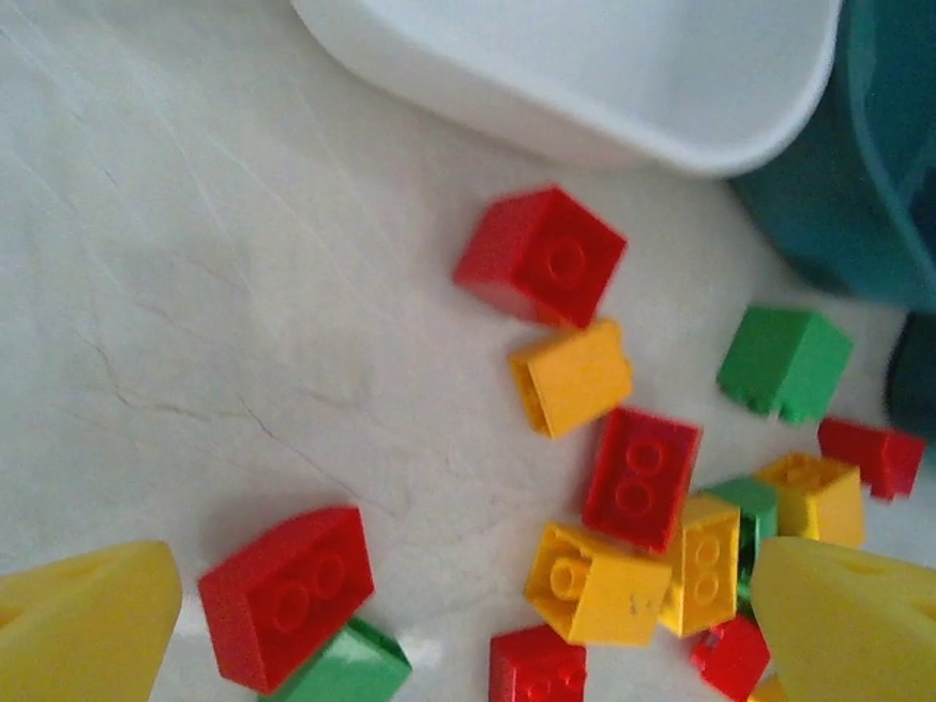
Which way, right or left, should you tell someone standing behind the camera and facing the same way to turn so the red lego seen at <290, 588> is straight ahead?
Answer:
Left
Is the claim 'the red lego seen at <290, 588> is not on the right side of the photo' correct?
Answer:
Yes
Taking the top-left corner as the origin, which would have the maximum y pixel coordinate, the red lego seen at <290, 588> or the yellow brick seen at <574, 376>?
Answer:
The red lego
